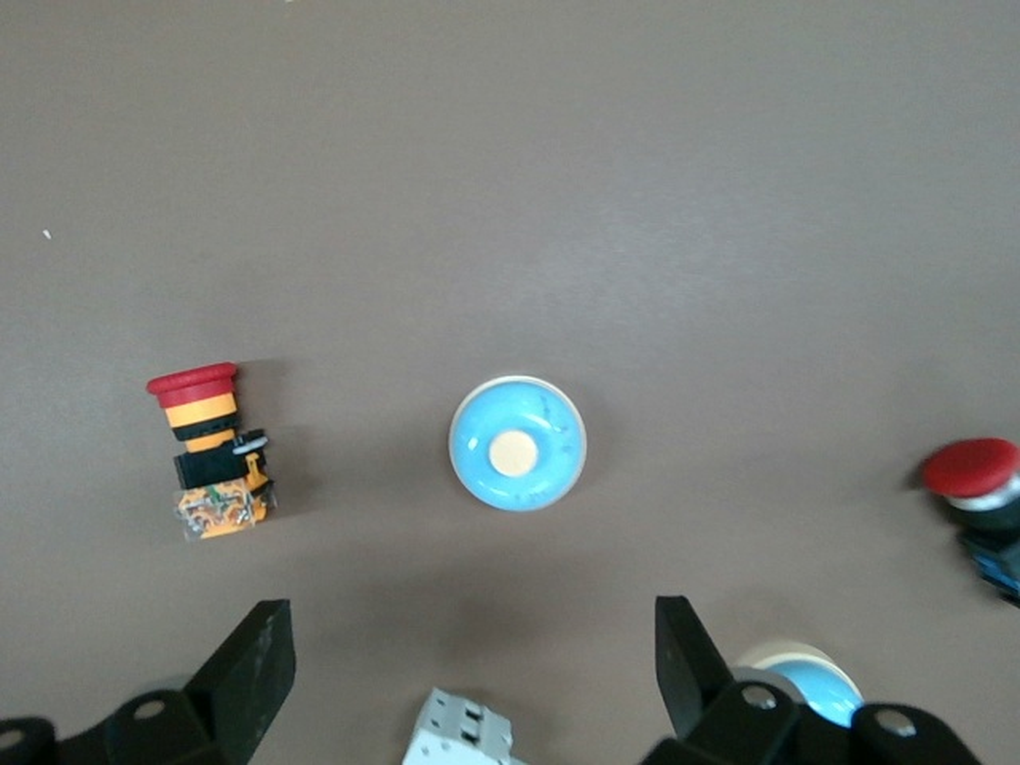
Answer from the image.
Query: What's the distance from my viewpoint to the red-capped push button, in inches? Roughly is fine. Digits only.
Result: 11
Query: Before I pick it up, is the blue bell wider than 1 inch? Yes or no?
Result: yes
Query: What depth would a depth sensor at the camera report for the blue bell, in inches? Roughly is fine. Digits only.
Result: 10
